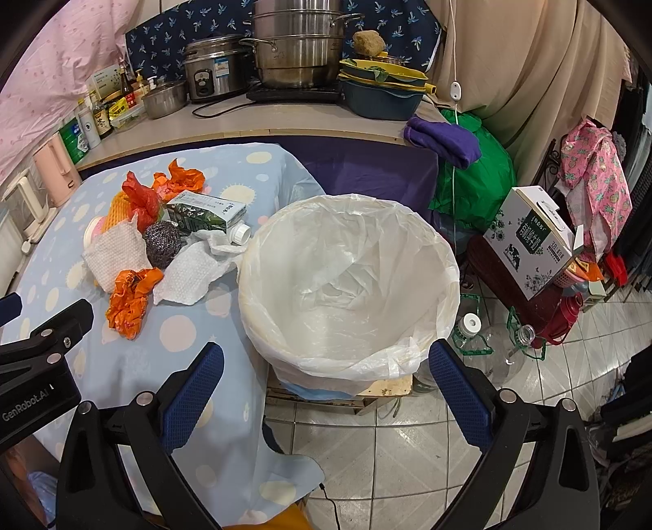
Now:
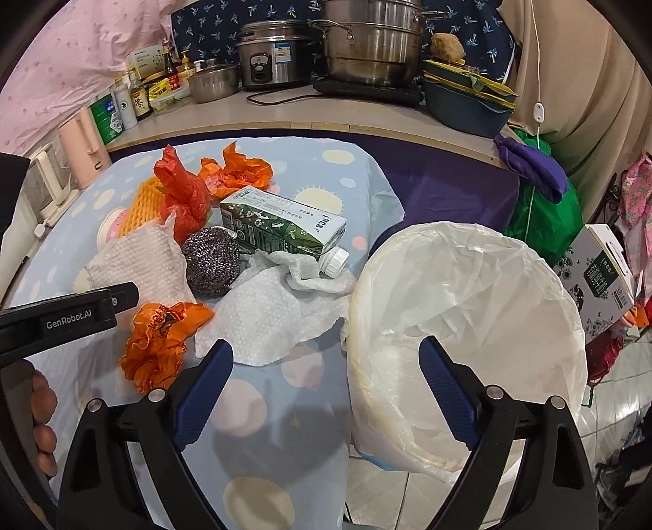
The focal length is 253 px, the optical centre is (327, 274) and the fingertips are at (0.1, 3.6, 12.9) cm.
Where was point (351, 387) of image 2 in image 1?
[240, 306]
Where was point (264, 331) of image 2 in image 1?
[195, 283]
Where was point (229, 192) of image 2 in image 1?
[173, 196]
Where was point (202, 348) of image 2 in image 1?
[157, 298]
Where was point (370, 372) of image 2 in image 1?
[249, 294]
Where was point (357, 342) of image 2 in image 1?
[244, 279]
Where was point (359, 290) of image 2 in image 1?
[250, 248]
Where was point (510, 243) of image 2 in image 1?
[384, 204]
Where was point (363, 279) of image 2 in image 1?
[253, 241]
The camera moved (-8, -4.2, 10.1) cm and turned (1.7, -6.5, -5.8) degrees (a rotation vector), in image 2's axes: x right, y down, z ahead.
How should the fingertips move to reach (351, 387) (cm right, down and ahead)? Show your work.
Same point in image 1: (240, 306)
Lens distortion: too large to triangulate
Depth by eye ≈ 15.5 cm
Right of the camera ≈ 1.6 cm
Down from the camera ≈ 7.5 cm
Offset = (right, down, depth) - fingertips = (1.6, 7.5, 15.5) - (0.1, 3.6, 12.9) = (1.5, 3.9, 2.6) cm
If I closed now, would that point be between the fingertips? no
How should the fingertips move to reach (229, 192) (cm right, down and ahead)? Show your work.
Same point in image 1: (173, 196)
Lens distortion: too large to triangulate
Depth by eye ≈ 28.2 cm
Right of the camera ≈ -12.0 cm
Down from the camera ≈ -10.0 cm
Offset = (right, down, depth) - fingertips = (-12.0, -10.0, 28.2) - (0.1, 3.6, 12.9) = (-12.1, -13.6, 15.3) cm
If I closed now, would that point be between the fingertips? no
